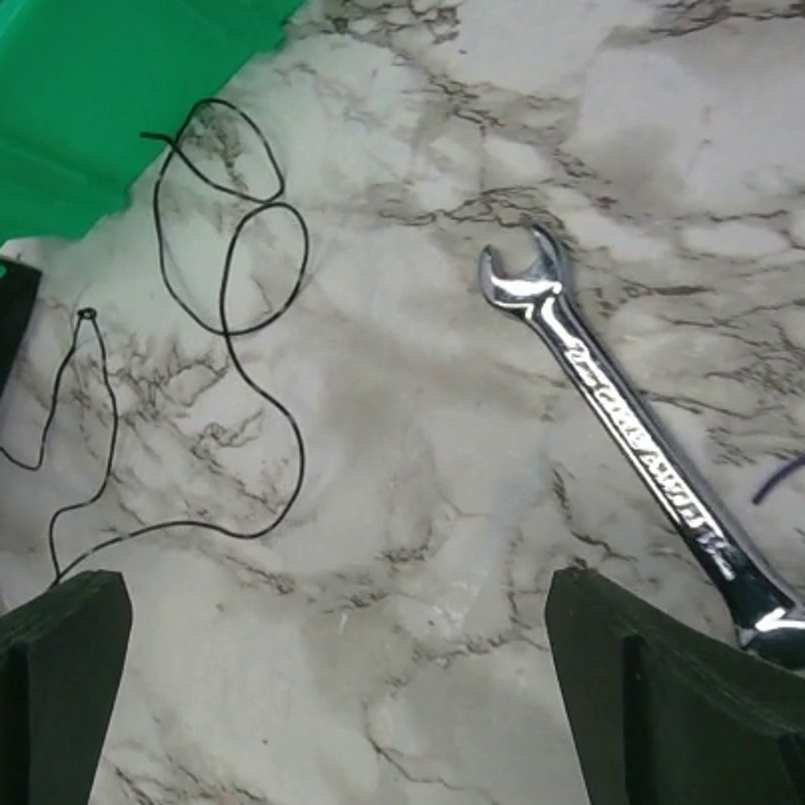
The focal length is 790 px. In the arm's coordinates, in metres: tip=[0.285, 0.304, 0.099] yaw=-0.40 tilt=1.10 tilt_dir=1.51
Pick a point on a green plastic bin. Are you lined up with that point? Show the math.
Green plastic bin: pixel (28, 148)
Spot straight below the gripper: (510, 585)
Gap right in the picture ≈ -0.149 m
Gap up in the picture ≈ 0.153 m
Picture right, in the arm's axes = (cos(yaw), sin(yaw)) = (cos(-0.40), sin(-0.40)) = (0.921, -0.389)
Picture up, in the arm's axes = (-sin(yaw), cos(yaw)) = (0.389, 0.921)
Move = gap right × picture right + gap up × picture up = -0.149 × (0.921, -0.389) + 0.153 × (0.389, 0.921) = (-0.078, 0.199) m
Goal = tip + move = (0.285, 0.304) + (-0.078, 0.199) = (0.207, 0.503) m
Length of the move = √((-0.078)² + 0.199²) = 0.214 m
Lined up (within 0.02 m)? 0.214 ≥ 0.02, so no
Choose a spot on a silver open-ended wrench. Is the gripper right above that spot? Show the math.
Silver open-ended wrench: pixel (784, 630)
Spot straight below the gripper: (510, 585)
Gap right in the picture ≈ 0.067 m
Gap up in the picture ≈ -0.011 m
Picture right, in the arm's axes = (cos(yaw), sin(yaw)) = (cos(-0.40), sin(-0.40)) = (0.921, -0.389)
Picture up, in the arm's axes = (-sin(yaw), cos(yaw)) = (0.389, 0.921)
Move = gap right × picture right + gap up × picture up = 0.067 × (0.921, -0.389) + (-0.011) × (0.389, 0.921) = (0.057, -0.036) m
Goal = tip + move = (0.285, 0.304) + (0.057, -0.036) = (0.342, 0.268) m
Length of the move = √(0.057² + (-0.036)²) = 0.067 m
Lined up (within 0.02 m)? 0.067 ≥ 0.02, so no
